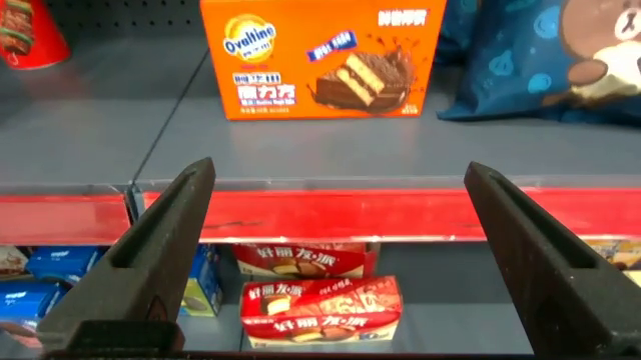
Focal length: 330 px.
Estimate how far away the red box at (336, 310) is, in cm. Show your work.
Physical span ≈ 24.2 cm
Endpoints: (240, 315), (401, 307)
Span in the image = √((401 − 240)² + (315 − 307)²) = 161 px
Depth = focal length × physical span ÷ span in the image = 330 × 24.2 ÷ 161 = 49.6 cm
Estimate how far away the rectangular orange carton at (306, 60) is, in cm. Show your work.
Physical span ≈ 17.6 cm
Endpoints: (213, 60), (432, 60)
Span in the image = 432 − 213 = 219 px
Depth = focal length × physical span ÷ span in the image = 330 × 17.6 ÷ 219 = 26.5 cm
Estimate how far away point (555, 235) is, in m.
0.086
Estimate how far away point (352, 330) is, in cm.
51.8
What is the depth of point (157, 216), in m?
0.090
